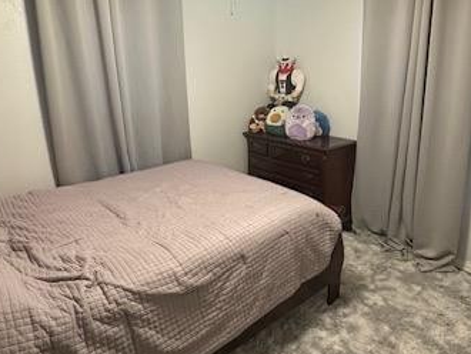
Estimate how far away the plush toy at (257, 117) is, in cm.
343.5
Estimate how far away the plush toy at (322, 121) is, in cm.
315.4
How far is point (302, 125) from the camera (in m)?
3.061
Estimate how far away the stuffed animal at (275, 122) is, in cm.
322.3
